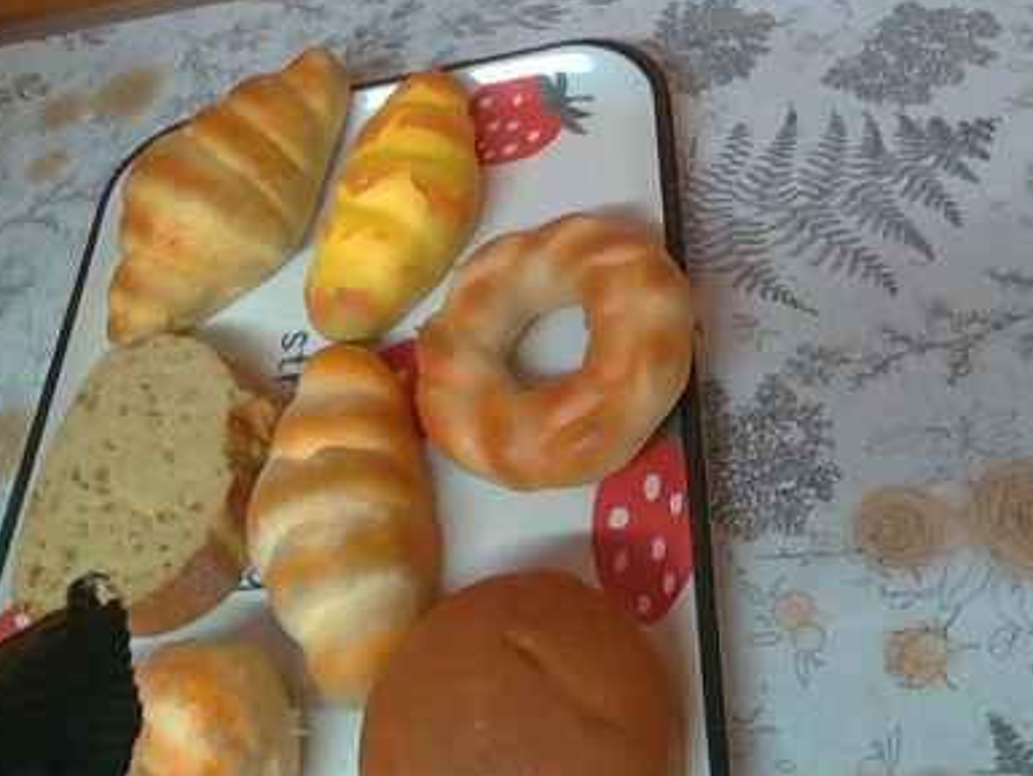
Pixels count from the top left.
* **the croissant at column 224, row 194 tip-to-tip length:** 11.7 cm
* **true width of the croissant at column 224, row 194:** 7.0 cm
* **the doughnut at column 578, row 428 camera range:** 33.9 cm
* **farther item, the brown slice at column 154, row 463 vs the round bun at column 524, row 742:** the brown slice
